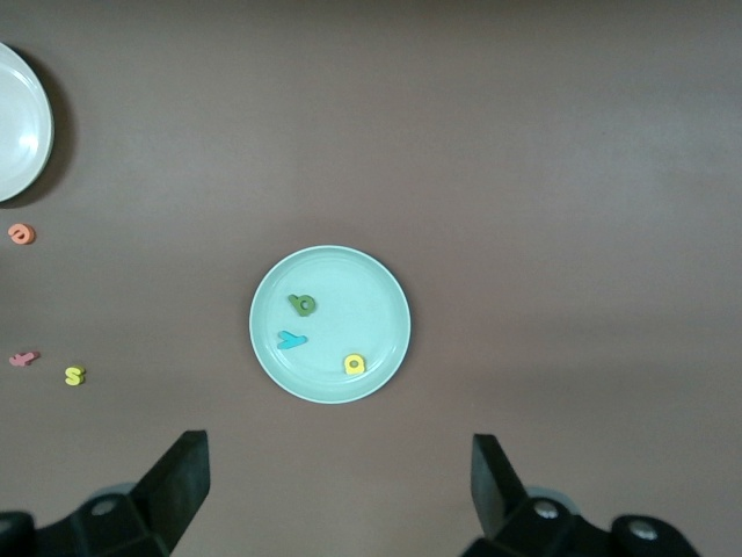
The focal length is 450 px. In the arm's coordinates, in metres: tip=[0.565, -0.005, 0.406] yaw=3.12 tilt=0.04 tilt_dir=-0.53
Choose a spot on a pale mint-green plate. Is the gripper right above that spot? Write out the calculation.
Pale mint-green plate: at (383, 296)
Spot straight below the gripper: (373, 296)
Error right in the image ≈ 0.013 m
Error up in the image ≈ 0.000 m
Image right, in the arm's axes = (cos(yaw), sin(yaw)) = (cos(3.12), sin(3.12)) = (-1.000, 0.022)
Image up, in the arm's axes = (-sin(yaw), cos(yaw)) = (-0.022, -1.000)
Move = error right · image right + error up · image up = 0.013 · (-1.000, 0.022) + 0.000 · (-0.022, -1.000) = (-0.013, 0.000) m
Goal = tip + move = (0.565, -0.005) + (-0.013, 0.000) = (0.552, -0.005) m
Length of the move = √((-0.013)² + 0.000²) = 0.013 m
Lined up (within 0.02 m)? 0.013 < 0.02, so yes
